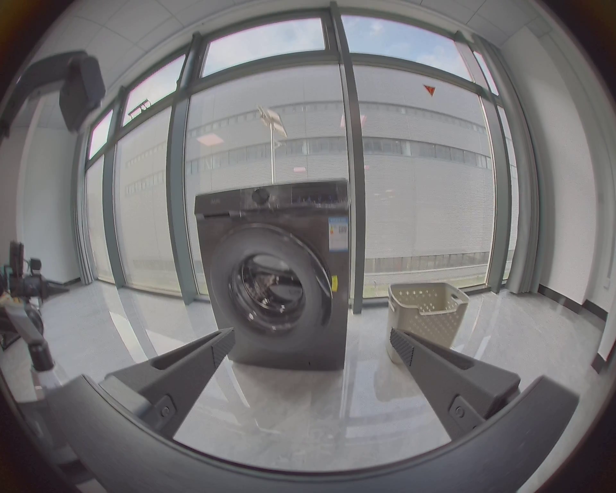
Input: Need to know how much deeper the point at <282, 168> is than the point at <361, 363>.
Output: 16.9in.
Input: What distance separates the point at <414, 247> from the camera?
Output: 44.6in.
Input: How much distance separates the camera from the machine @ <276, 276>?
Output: 24.8in.
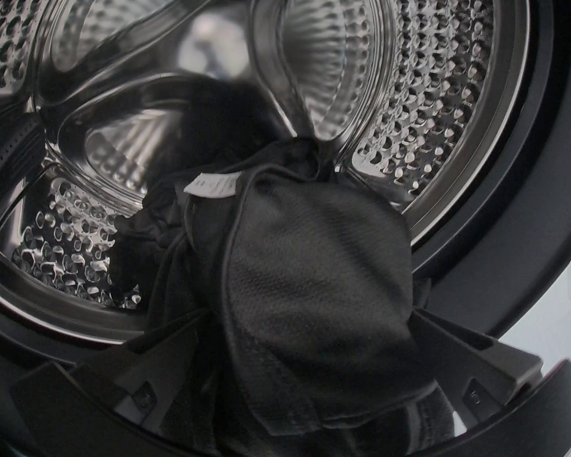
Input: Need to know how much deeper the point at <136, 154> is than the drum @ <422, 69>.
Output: 2.4in.
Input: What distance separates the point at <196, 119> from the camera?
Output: 7.8in.
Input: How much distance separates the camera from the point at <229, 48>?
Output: 5.8in.
